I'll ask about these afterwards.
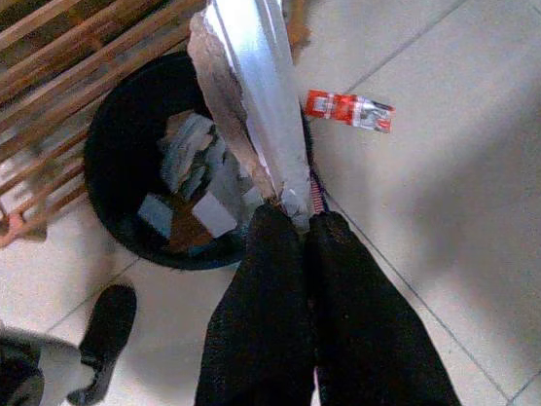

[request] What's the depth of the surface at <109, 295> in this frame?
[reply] 67.4 centimetres
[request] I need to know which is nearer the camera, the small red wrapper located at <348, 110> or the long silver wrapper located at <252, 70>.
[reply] The long silver wrapper
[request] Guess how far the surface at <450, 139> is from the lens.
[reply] 74.9 centimetres
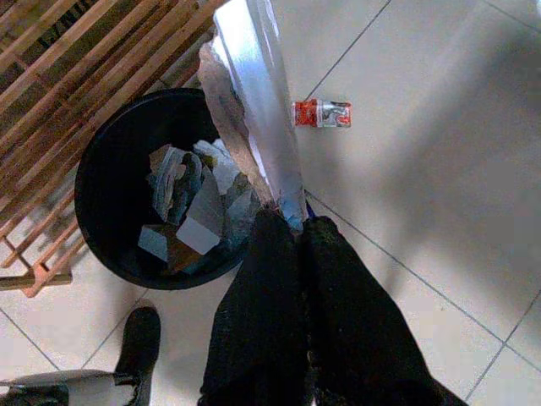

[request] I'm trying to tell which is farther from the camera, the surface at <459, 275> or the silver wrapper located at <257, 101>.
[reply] The surface at <459, 275>
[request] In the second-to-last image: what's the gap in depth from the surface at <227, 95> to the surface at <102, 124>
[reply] 38.6 centimetres
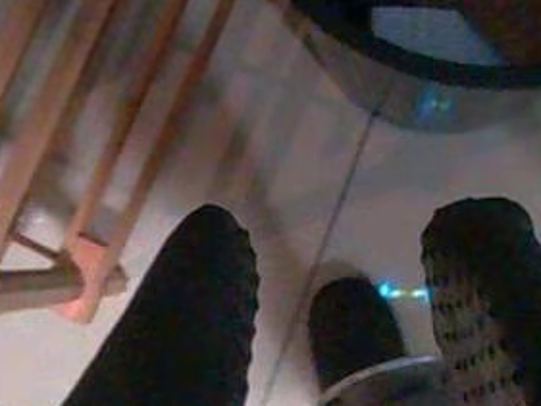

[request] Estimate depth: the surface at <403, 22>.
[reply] 44.5 centimetres
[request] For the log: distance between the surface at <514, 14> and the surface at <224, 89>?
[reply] 27.4 centimetres
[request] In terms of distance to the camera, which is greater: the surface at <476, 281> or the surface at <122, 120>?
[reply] The surface at <122, 120>
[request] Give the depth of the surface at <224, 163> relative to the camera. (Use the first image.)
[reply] 53.1 centimetres
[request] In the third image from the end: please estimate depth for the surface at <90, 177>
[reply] 46.5 centimetres
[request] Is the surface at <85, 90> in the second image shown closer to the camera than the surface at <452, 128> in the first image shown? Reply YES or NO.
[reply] YES
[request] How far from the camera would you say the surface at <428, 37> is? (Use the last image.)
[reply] 44.0 centimetres
